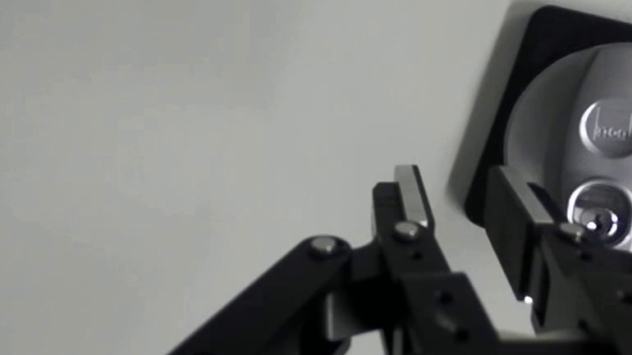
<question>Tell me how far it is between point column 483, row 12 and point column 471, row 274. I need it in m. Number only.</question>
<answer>0.105</answer>
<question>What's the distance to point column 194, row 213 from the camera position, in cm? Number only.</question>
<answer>31.1</answer>
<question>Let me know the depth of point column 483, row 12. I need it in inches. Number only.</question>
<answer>8.6</answer>
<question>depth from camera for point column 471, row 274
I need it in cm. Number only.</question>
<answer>22.6</answer>
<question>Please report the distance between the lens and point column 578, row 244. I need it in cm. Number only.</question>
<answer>12.2</answer>
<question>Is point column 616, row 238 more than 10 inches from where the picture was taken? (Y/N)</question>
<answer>N</answer>
